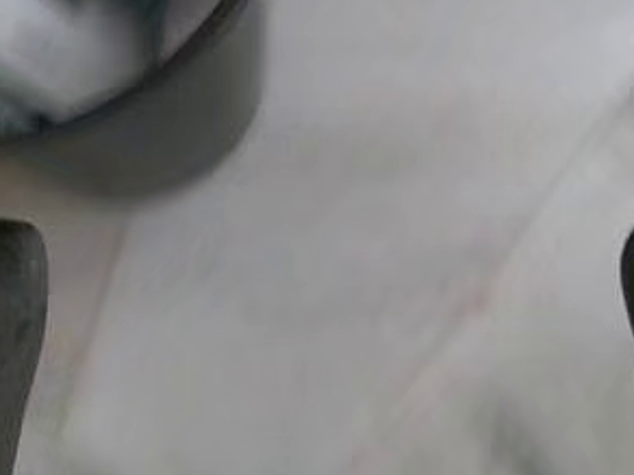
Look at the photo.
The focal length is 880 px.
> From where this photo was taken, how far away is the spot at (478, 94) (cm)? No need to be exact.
69 centimetres
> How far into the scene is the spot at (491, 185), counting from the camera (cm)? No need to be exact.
68 centimetres
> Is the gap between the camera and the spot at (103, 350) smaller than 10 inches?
no
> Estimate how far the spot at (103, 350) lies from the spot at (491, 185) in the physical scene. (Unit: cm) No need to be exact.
32 centimetres
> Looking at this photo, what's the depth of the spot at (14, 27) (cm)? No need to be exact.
53 centimetres
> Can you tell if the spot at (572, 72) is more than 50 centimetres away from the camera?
yes
